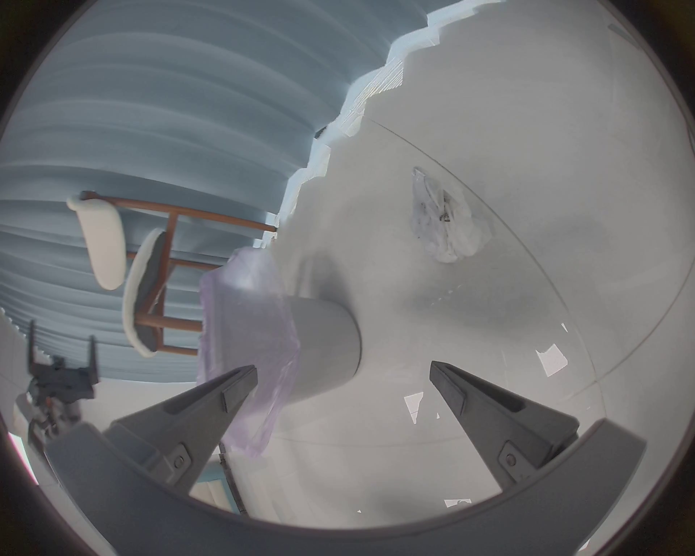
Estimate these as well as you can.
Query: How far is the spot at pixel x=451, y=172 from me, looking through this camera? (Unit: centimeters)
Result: 23.9cm, roughly.
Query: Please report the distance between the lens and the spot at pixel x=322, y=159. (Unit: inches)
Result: The camera is 20.8in from the spot at pixel x=322, y=159.
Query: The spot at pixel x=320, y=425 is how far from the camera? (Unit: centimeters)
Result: The camera is 38.7cm from the spot at pixel x=320, y=425.
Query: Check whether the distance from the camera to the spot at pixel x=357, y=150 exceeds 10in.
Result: Yes
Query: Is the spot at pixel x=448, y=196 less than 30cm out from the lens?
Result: Yes
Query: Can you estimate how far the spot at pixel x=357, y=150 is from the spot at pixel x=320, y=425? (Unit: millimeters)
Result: Roughly 685mm in a straight line.
